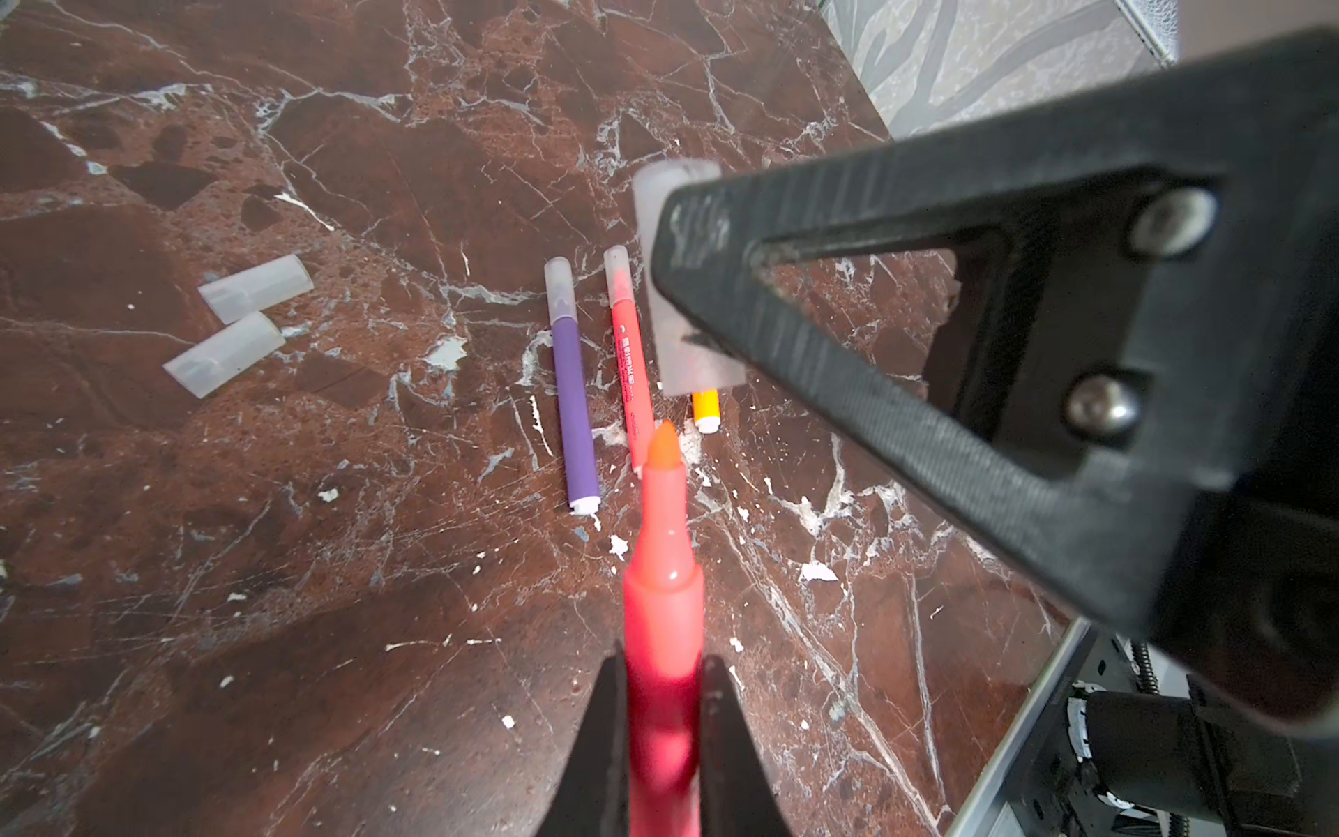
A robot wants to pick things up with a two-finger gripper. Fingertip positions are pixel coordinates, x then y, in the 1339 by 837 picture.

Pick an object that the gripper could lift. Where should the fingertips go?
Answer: [[120, 395], [324, 329]]

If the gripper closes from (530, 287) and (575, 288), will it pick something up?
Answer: No

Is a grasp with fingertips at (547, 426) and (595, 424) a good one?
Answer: Yes

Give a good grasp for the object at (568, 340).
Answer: [[534, 382], [597, 383]]

